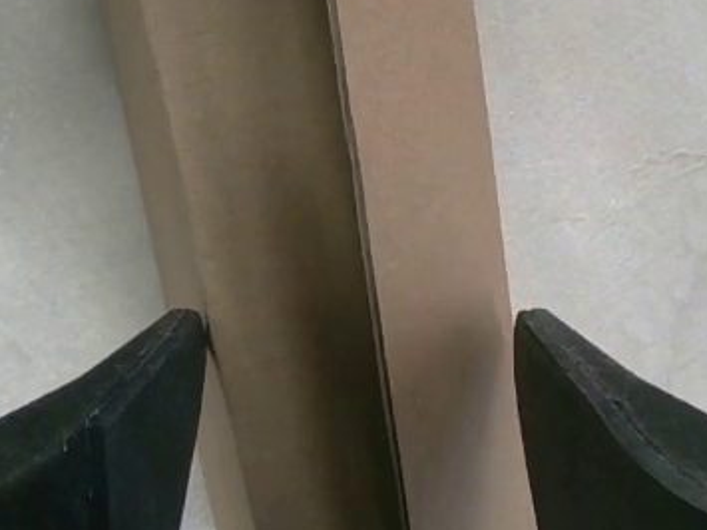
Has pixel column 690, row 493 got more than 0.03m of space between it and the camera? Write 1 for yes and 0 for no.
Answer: 1
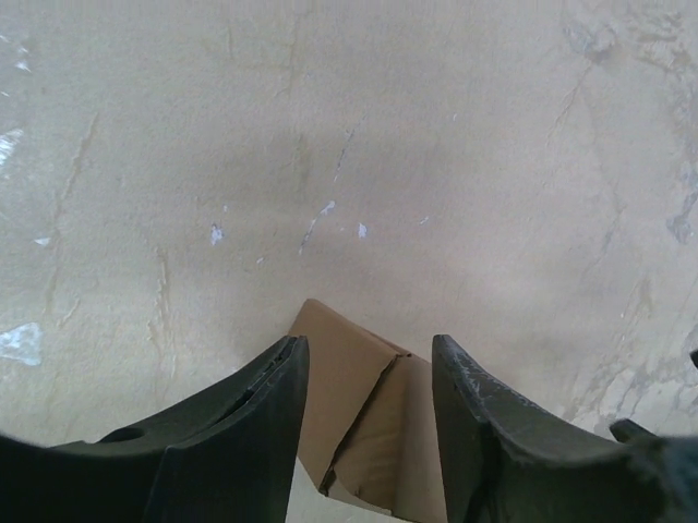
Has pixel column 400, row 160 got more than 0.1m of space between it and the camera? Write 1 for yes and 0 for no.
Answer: 1
